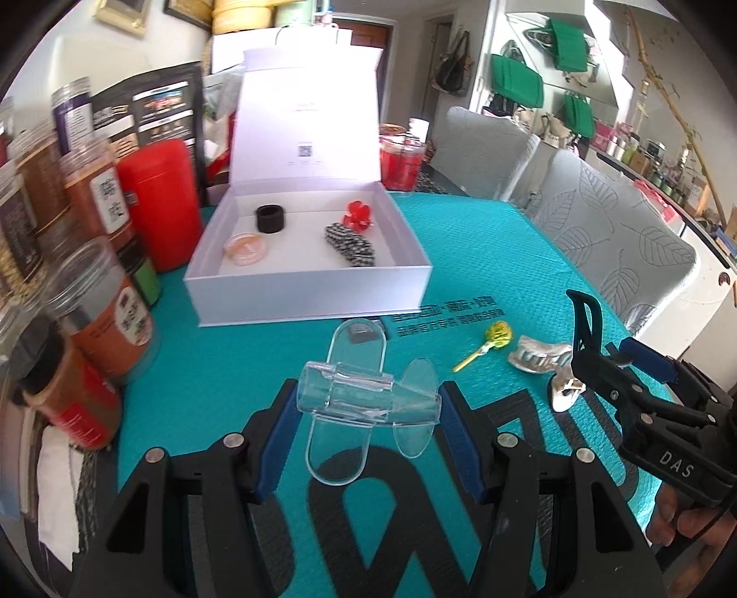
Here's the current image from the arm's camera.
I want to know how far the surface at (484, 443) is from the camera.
74 millimetres
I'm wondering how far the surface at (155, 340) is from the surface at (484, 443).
268 millimetres
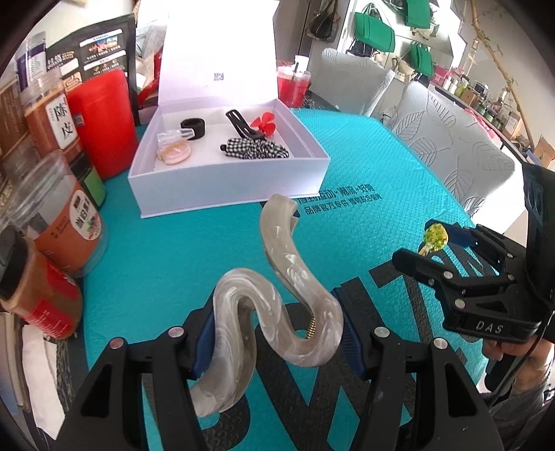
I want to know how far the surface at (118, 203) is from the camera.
213 millimetres
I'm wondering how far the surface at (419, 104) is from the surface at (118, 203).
769 millimetres
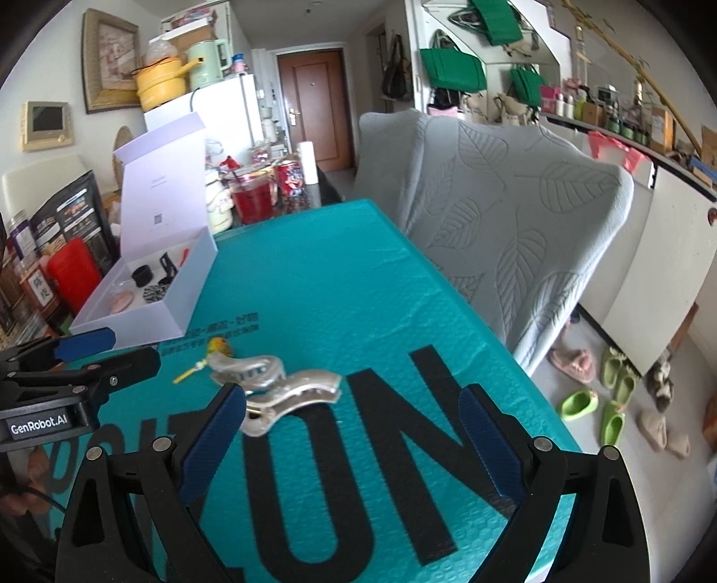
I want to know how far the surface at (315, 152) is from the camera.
3481 millimetres
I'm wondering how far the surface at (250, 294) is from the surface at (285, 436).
207 millimetres
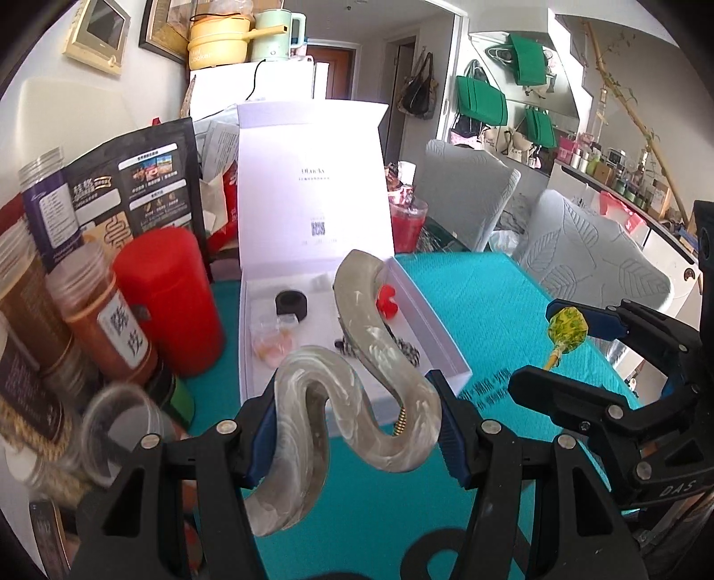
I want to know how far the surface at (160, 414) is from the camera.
145 millimetres
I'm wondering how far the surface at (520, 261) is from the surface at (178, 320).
714 millimetres
